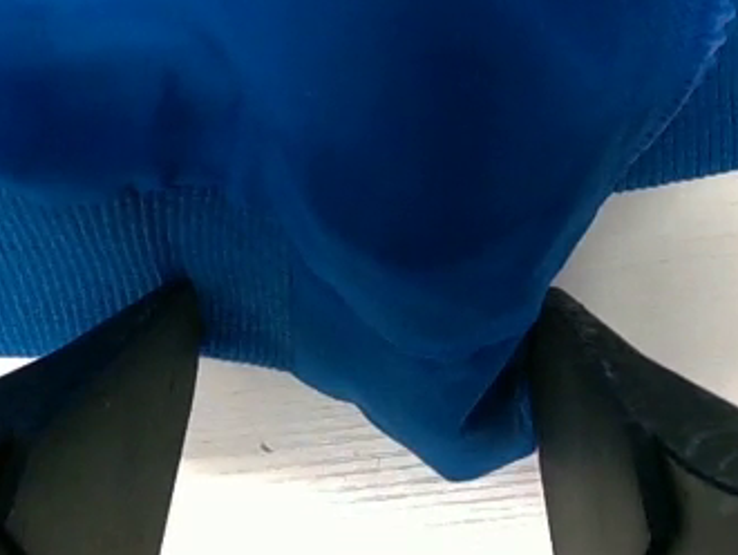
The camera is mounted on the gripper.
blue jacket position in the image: x=408, y=108
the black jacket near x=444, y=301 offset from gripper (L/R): Not in frame
